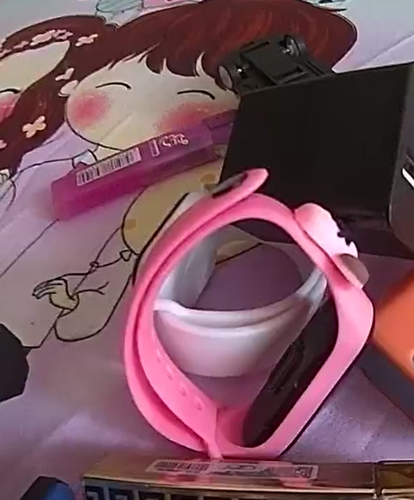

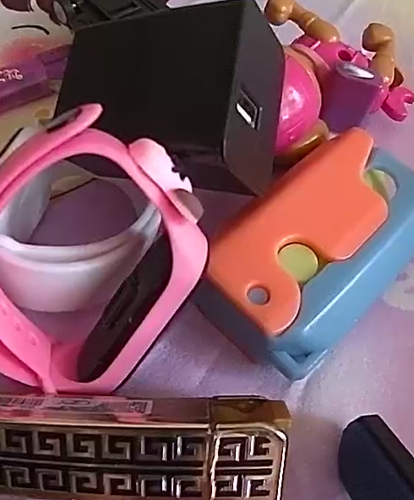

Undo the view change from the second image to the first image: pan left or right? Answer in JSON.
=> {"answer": "right"}
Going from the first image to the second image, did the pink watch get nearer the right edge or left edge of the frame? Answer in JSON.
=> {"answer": "left edge"}
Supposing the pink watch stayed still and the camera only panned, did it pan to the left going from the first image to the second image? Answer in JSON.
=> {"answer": "no"}
